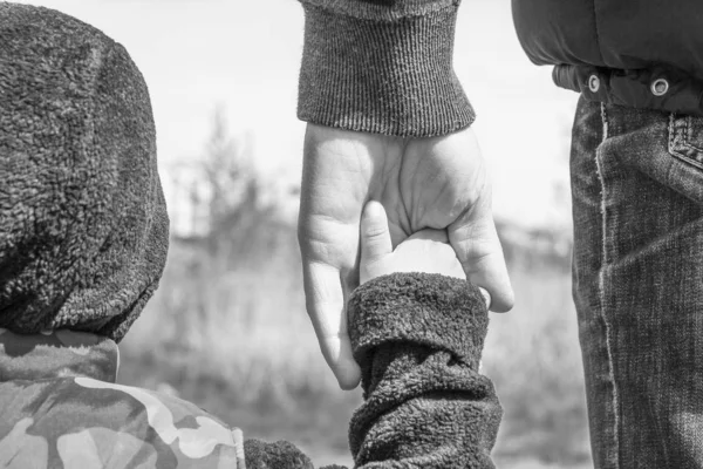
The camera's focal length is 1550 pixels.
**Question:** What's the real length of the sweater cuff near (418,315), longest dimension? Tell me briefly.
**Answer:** around 85 millimetres

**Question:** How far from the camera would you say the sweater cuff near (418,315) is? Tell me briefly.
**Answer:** 932 millimetres.

